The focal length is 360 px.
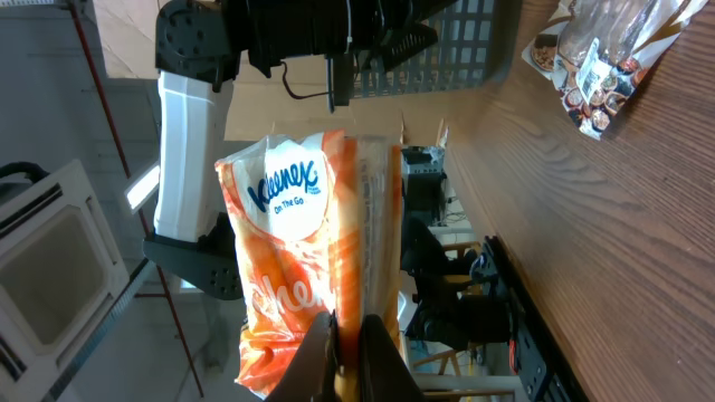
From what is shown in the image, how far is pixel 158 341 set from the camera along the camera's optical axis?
3028 mm

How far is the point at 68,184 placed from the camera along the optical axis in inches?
56.95

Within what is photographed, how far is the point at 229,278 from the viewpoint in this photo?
0.380m

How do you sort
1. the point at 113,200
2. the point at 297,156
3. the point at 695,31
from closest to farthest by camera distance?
the point at 297,156, the point at 695,31, the point at 113,200

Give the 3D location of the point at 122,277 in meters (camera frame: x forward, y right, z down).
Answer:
(1.827, -1.178, 0.398)

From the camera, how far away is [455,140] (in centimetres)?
84.7

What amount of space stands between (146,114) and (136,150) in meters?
0.304

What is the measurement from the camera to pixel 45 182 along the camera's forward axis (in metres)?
1.336

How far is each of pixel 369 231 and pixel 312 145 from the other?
0.025 meters

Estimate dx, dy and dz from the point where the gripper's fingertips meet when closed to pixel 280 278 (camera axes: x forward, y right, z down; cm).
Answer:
(1.3, -2.2, -1.1)

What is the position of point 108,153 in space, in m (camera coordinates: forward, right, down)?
(2.739, -1.868, -0.347)

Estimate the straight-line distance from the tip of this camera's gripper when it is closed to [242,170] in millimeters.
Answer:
54

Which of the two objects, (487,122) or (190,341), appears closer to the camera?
(487,122)

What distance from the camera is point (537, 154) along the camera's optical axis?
1.534ft

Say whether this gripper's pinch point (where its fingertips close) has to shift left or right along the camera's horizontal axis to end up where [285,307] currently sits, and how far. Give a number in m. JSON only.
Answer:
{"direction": "left", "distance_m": 0.020}

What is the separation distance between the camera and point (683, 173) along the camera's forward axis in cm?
26.1

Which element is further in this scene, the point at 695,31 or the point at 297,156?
the point at 695,31

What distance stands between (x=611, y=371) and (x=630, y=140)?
208 mm

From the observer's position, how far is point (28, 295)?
1.300m

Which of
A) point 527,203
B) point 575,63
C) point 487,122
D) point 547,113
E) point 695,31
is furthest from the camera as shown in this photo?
point 487,122

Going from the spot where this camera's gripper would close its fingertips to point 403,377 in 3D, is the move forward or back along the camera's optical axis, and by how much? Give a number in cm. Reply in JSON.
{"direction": "back", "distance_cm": 3.4}

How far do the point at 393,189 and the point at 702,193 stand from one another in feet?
0.906

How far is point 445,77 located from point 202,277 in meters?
0.441

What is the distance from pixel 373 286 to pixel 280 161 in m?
0.041

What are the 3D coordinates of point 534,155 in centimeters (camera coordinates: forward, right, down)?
(47.7, 23.8, -5.7)

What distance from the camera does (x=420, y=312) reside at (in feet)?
1.529

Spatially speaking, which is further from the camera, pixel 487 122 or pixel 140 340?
pixel 140 340
